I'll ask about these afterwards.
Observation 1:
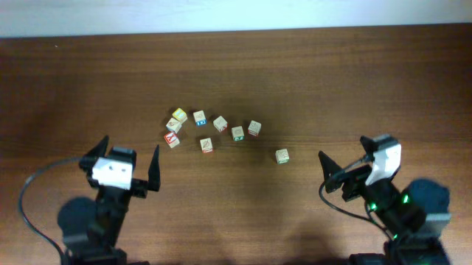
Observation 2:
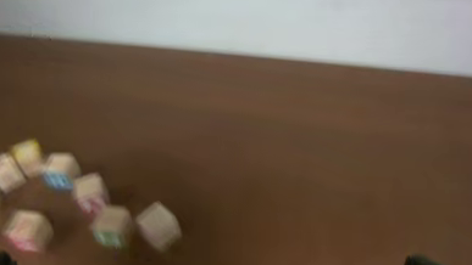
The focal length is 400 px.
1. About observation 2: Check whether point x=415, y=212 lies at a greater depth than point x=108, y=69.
no
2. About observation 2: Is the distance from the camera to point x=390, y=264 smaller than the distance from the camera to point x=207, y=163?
yes
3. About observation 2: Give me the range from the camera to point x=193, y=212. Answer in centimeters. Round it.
~45 centimetres
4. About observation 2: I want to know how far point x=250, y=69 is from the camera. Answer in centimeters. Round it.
~65 centimetres
